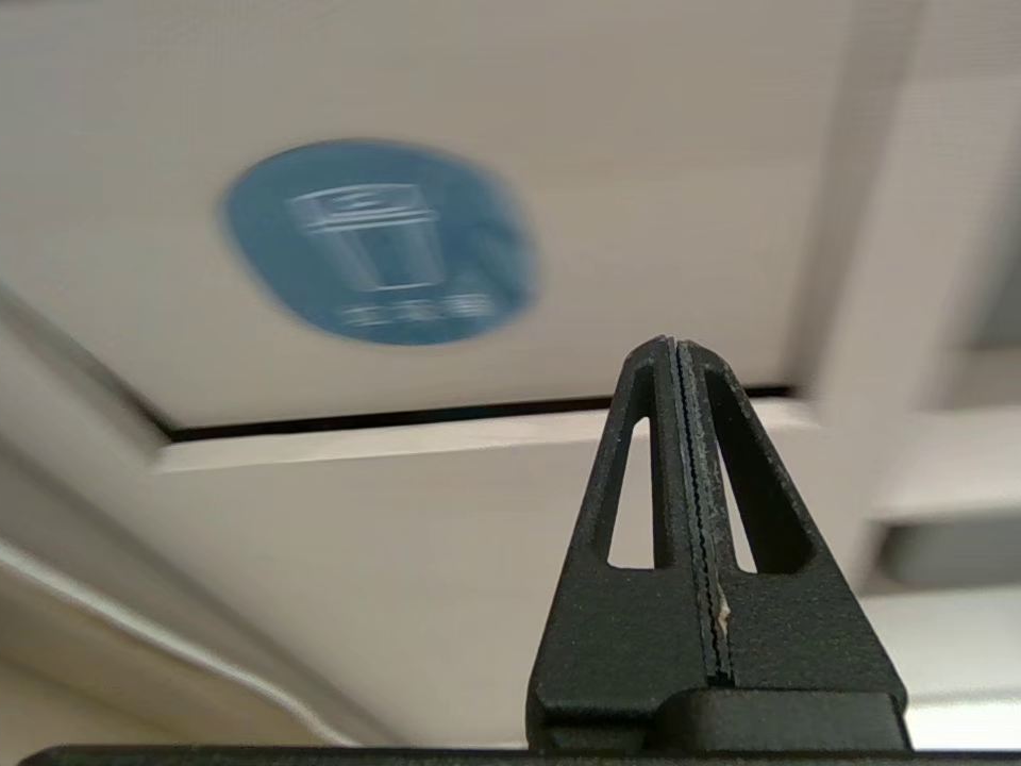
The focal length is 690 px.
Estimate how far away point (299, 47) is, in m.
0.18
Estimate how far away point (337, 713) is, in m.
0.57
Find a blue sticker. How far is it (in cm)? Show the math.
Location: (374, 225)
Endpoints: (233, 234), (530, 250)
Size in the image = sqrt((530 - 233)**2 + (250 - 234)**2) = 297 px
Actual size ~ 9.7 cm
Distance from the camera = focal length * actual size / size in the image = 690 * 9.7 / 297 = 22.5 cm
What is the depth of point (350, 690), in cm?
59.0
